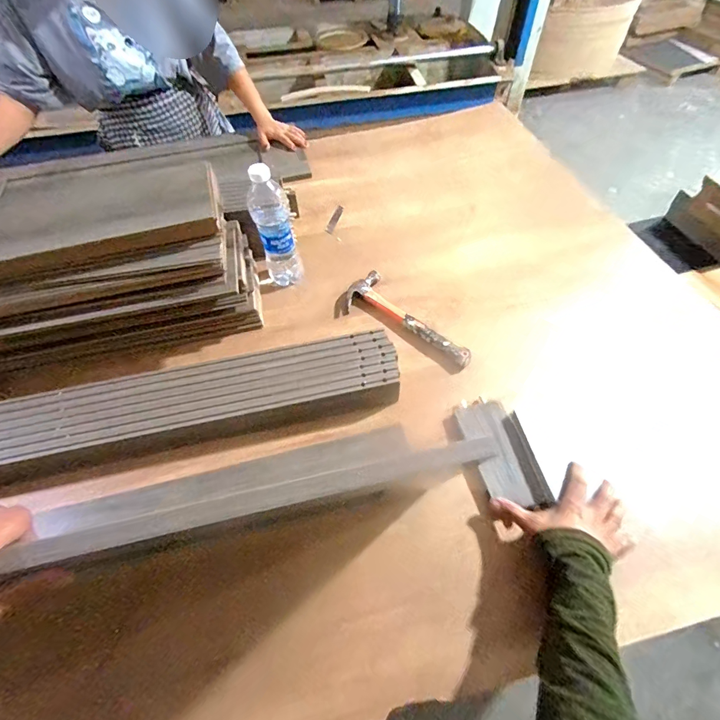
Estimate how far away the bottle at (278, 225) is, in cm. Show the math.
Endpoints: (254, 163), (293, 284)
Actual size ≈ 23.3 cm
Apparent size = √((293 - 254)² + (284 - 163)²) = 127 px
Focal length ≈ 380 px
Distance from the camera = focal length · actual size / apparent size = 380 · 23.3 / 127 = 69.7 cm
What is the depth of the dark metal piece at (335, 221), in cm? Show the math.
Endpoints: (341, 205), (327, 233)
Actual size ≈ 7.3 cm
Apparent size = √((341 - 327)² + (233 - 205)²) = 31 px
Distance from the camera = focal length · actual size / apparent size = 380 · 7.3 / 31 = 89.5 cm
